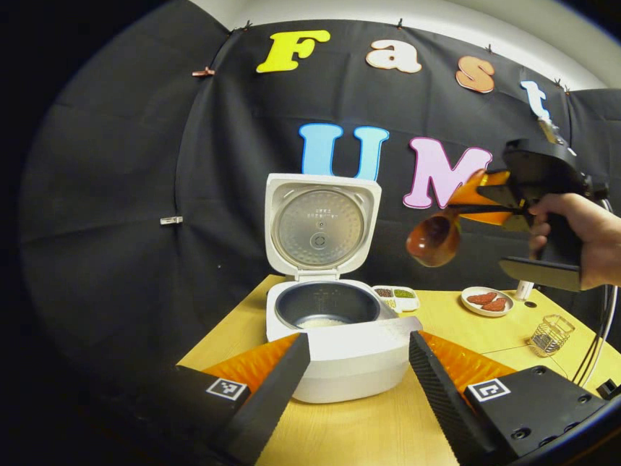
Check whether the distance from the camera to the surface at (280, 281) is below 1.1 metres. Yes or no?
Yes

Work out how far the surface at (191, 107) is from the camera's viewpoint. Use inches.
Roughly 30.2 inches

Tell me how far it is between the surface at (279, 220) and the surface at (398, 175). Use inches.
Roughly 19.9 inches

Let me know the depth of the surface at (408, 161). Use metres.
Roughly 0.725 metres

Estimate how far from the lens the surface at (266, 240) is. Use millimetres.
Roughly 469 millimetres

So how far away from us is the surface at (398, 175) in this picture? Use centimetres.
Roughly 74.2 centimetres

